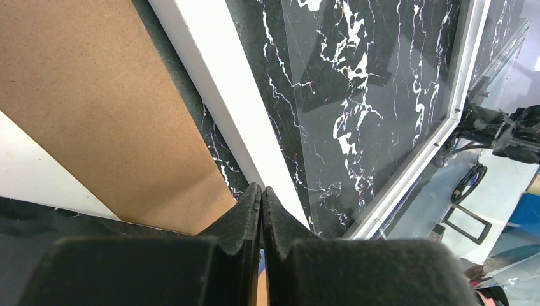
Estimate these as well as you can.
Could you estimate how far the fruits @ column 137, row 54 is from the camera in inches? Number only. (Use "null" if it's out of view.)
null

Estimate the distance between the camera and the spot at column 170, row 85. (Unit: inches) Number only.
5.0

Point to the worktop, then give the depth in inches. (Use "null" if it's out of view.)
column 264, row 76, 6.5 in

How far from the camera would you say the spot at column 444, row 202 is in inches? Number only.
31.5

